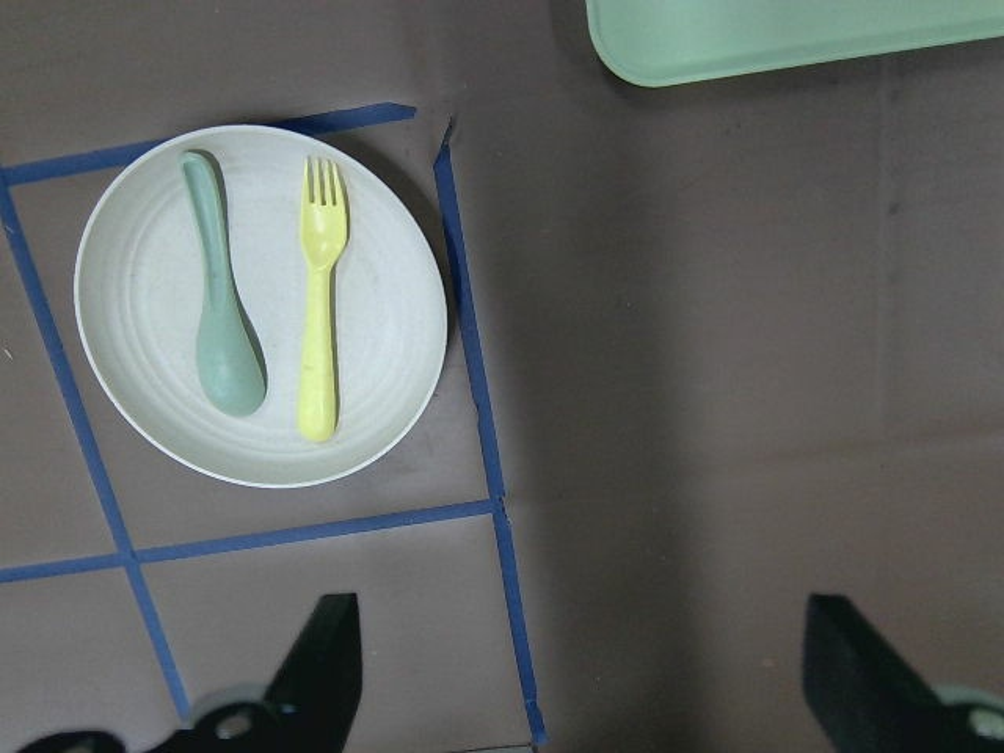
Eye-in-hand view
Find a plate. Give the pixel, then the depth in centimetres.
[385, 314], 43 cm
